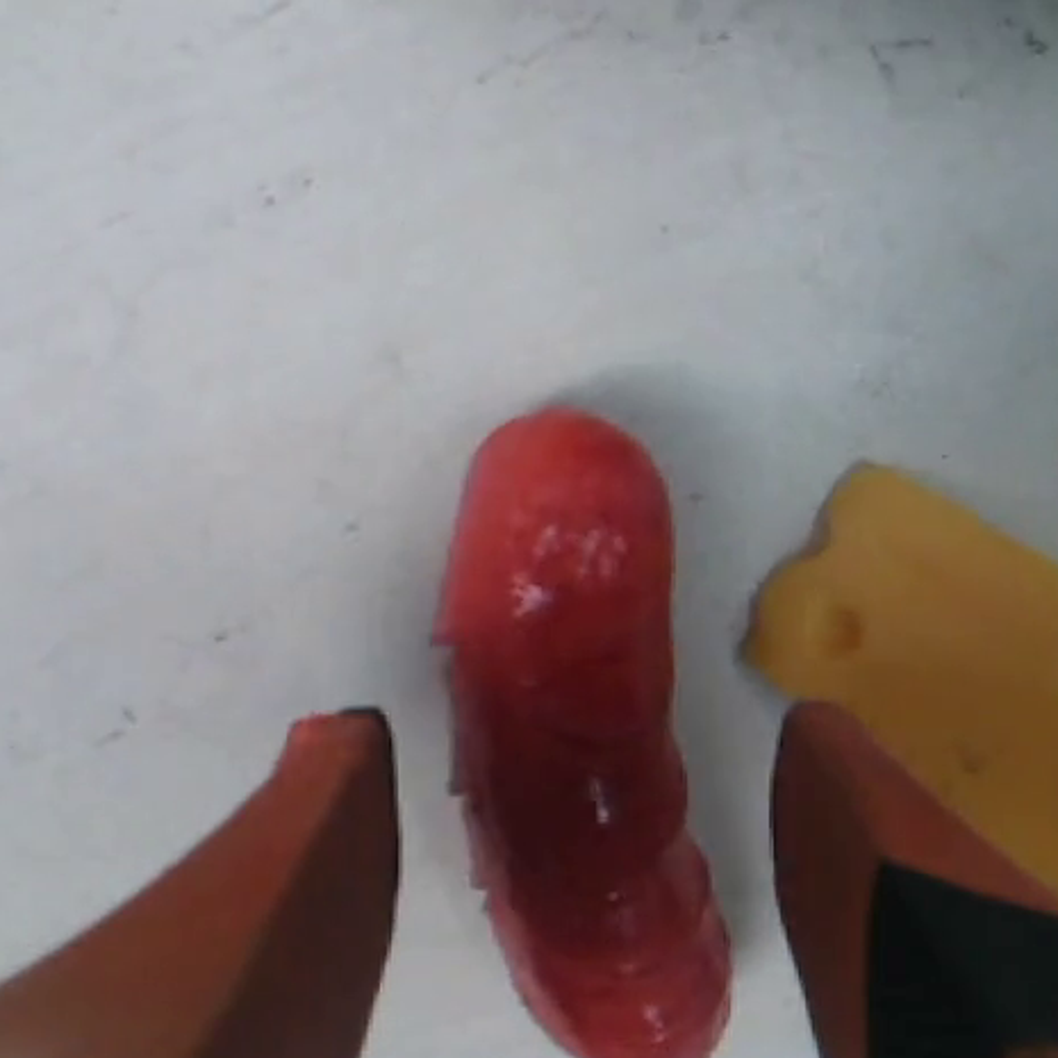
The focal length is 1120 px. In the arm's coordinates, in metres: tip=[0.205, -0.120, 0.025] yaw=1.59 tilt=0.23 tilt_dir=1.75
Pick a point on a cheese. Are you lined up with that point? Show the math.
Cheese: pixel (1045, 717)
Going straight down, the gripper lands at: (575, 756)
Error right in the picture ≈ 0.054 m
Error up in the picture ≈ 0.002 m
Picture right, in the arm's axes = (cos(yaw), sin(yaw)) = (cos(1.59), sin(1.59)) = (-0.019, 1.000)
Picture up, in the arm's axes = (-sin(yaw), cos(yaw)) = (-1.000, -0.019)
Move = error right * picture right + error up * picture up = 0.054 * (-0.019, 1.000) + 0.002 * (-1.000, -0.019) = (-0.003, 0.054) m
New position = tip + move = (0.205, -0.120) + (-0.003, 0.054) = (0.202, -0.066) m
Length of the move = sqrt((-0.003)^2 + 0.054^2) = 0.054 m
Lined up (within 0.02 m)? 0.054 >= 0.02, so no
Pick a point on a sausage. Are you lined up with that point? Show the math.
Sausage: pixel (567, 685)
Going straight down, the gripper lands at: (575, 756)
Error right in the picture ≈ -0.001 m
Error up in the picture ≈ 0.009 m
Picture right, in the arm's axes = (cos(yaw), sin(yaw)) = (cos(1.59), sin(1.59)) = (-0.019, 1.000)
Picture up, in the arm's axes = (-sin(yaw), cos(yaw)) = (-1.000, -0.019)
Move = error right * picture right + error up * picture up = -0.001 * (-0.019, 1.000) + 0.009 * (-1.000, -0.019) = (-0.009, -0.001) m
New position = tip + move = (0.205, -0.120) + (-0.009, -0.001) = (0.196, -0.121) m
Length of the move = sqrt((-0.009)^2 + (-0.001)^2) = 0.009 m
Lined up (within 0.02 m)? 0.009 < 0.02, so yes
